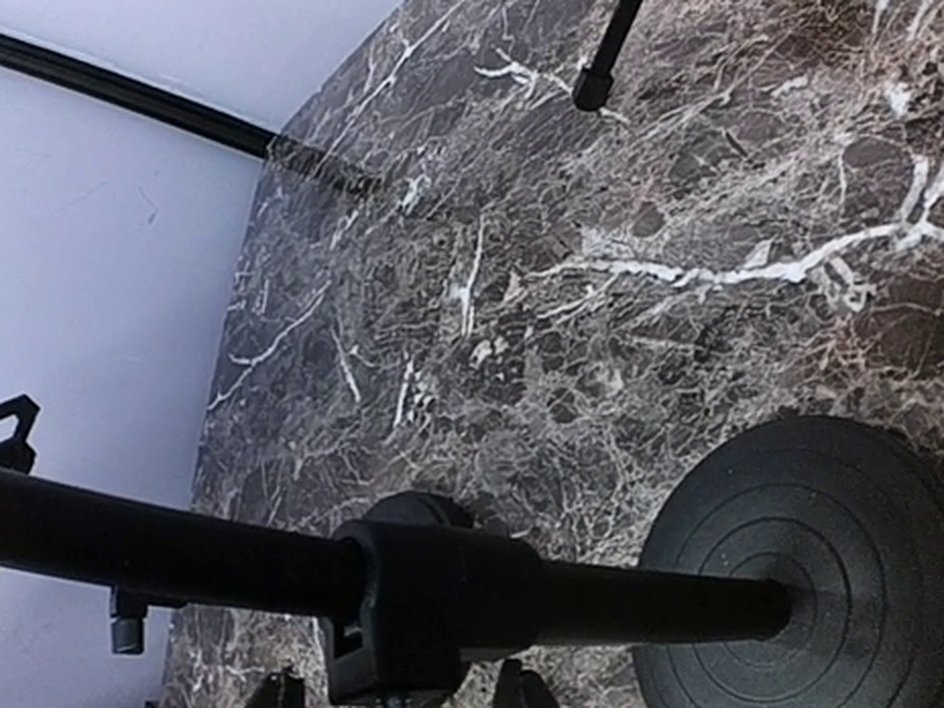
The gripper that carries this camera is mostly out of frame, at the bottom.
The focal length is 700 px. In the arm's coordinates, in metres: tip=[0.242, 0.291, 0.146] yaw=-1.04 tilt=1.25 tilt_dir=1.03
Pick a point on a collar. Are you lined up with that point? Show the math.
Collar: pixel (430, 601)
Going straight down, the gripper lands at: (400, 702)
Offset right in the picture ≈ 0.010 m
Offset up in the picture ≈ 0.014 m
Picture right, in the arm's axes = (cos(yaw), sin(yaw)) = (cos(-1.04), sin(-1.04)) = (0.506, -0.862)
Picture up, in the arm's axes = (-sin(yaw), cos(yaw)) = (0.862, 0.506)
Move = offset right × picture right + offset up × picture up = 0.010 × (0.506, -0.862) + 0.014 × (0.862, 0.506) = (0.017, -0.002) m
Goal = tip + move = (0.242, 0.291) + (0.017, -0.002) = (0.259, 0.289) m
Distance to move = √(0.017² + (-0.002)²) = 0.017 m
Lined up (within 0.02 m)? 0.017 < 0.02, so yes
